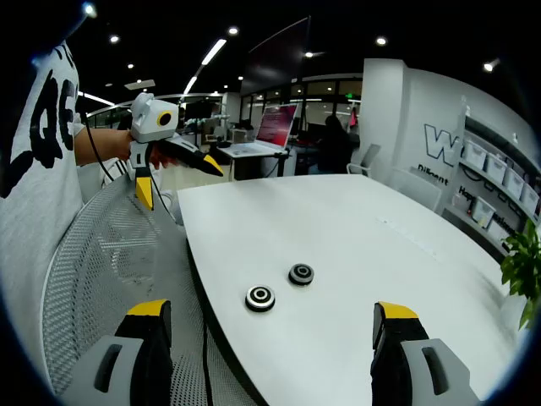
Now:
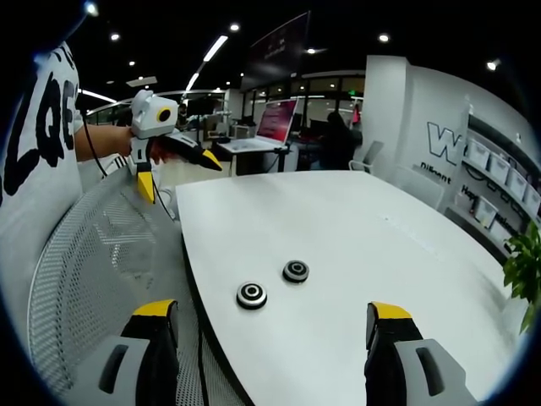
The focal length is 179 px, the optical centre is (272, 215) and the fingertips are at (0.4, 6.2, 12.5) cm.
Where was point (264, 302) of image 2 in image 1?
[272, 304]
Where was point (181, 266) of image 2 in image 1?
[186, 271]
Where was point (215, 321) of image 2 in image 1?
[224, 325]
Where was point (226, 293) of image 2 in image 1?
[235, 297]
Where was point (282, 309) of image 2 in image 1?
[290, 312]
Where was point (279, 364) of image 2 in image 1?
[290, 365]
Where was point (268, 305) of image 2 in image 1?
[276, 308]
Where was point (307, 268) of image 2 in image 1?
[312, 271]
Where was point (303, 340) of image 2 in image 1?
[311, 340]
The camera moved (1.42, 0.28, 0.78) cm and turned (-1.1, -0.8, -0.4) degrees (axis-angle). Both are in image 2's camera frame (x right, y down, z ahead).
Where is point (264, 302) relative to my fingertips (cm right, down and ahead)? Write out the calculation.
In image 1: (272, 304)
Lens distortion: too large to triangulate
Estimated depth ≈ 23.2 cm
Right of the camera ≈ -1.2 cm
Down from the camera ≈ 12.3 cm
Offset = (right, down, depth) − fingertips = (-1.2, 12.3, 23.2) − (0.4, 6.2, 12.5) = (-1.6, 6.1, 10.7) cm
Between the fingers? no
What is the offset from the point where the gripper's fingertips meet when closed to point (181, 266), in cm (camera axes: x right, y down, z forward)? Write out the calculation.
In image 1: (186, 271)
Lens distortion: too large to triangulate
Estimated depth ≈ 28.9 cm
Right of the camera ≈ -16.7 cm
Down from the camera ≈ 9.4 cm
Offset = (right, down, depth) − fingertips = (-16.7, 9.4, 28.9) − (0.4, 6.2, 12.5) = (-17.1, 3.2, 16.4) cm
Between the fingers? no
